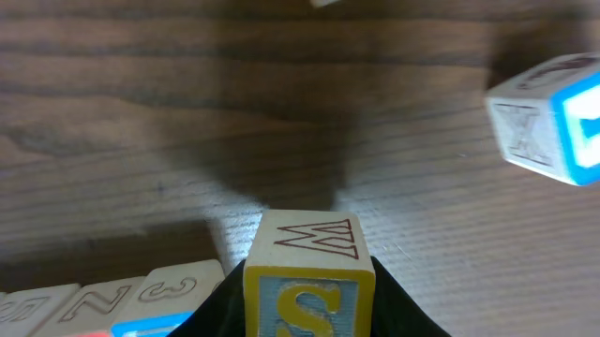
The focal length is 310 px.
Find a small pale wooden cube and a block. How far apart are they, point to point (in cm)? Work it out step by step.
Small pale wooden cube: pixel (30, 305), depth ≈ 11.6 cm
Block: pixel (309, 271), depth ≈ 6.8 cm
Offset across the image ≈ 11.0 cm
Depth offset = 11.6 − 6.8 = 4.8 cm
Straight-line distance = √(offset across the image² + depth offset²) = √(11.0² + 4.8²) = 12.0 cm
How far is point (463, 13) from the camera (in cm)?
10.3
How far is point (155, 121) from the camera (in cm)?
11.0
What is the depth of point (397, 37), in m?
0.104
